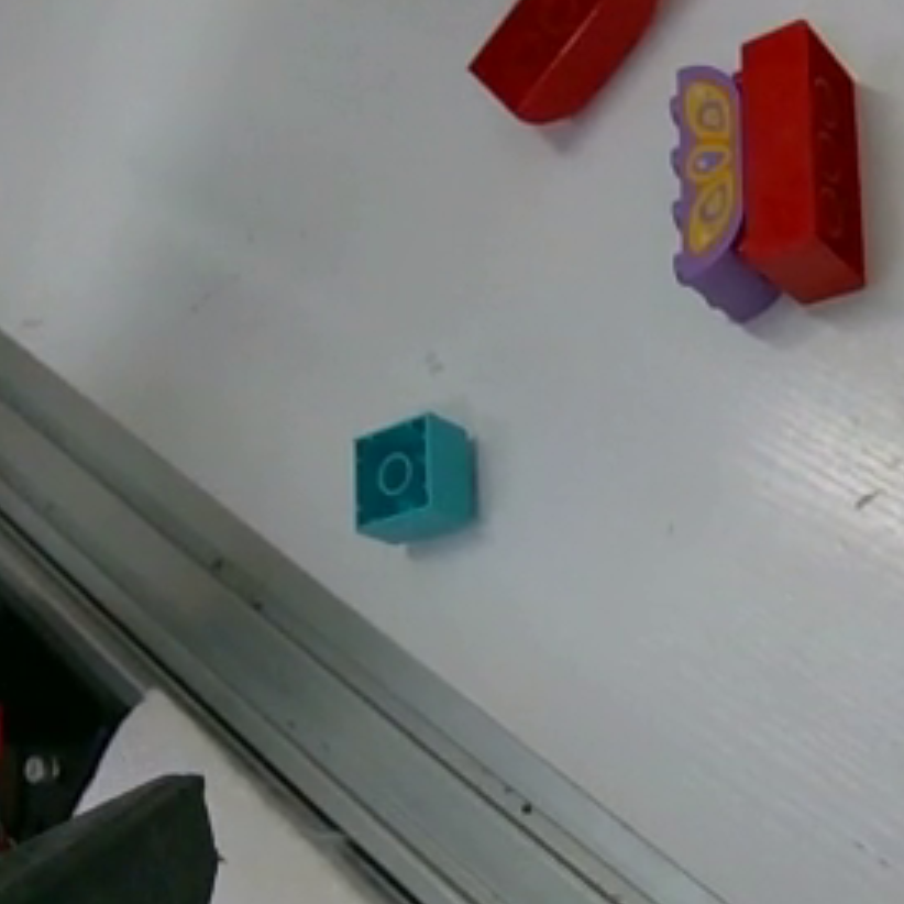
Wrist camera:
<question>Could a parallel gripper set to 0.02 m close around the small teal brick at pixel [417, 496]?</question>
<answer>No</answer>
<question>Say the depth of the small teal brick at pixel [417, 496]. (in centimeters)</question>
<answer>39.8 cm</answer>
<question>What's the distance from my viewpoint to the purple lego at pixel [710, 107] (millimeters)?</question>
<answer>342 mm</answer>
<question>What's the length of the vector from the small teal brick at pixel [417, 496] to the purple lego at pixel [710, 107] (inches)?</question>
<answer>5.6 in</answer>
